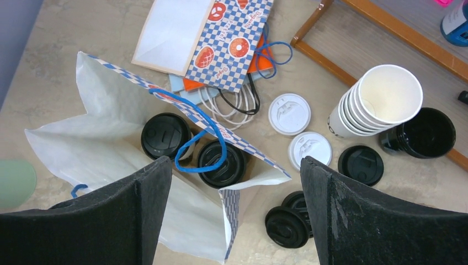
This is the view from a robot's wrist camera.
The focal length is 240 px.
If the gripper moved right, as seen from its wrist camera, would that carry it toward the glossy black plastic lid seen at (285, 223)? yes
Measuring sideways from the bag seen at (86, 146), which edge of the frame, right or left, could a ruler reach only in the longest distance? right
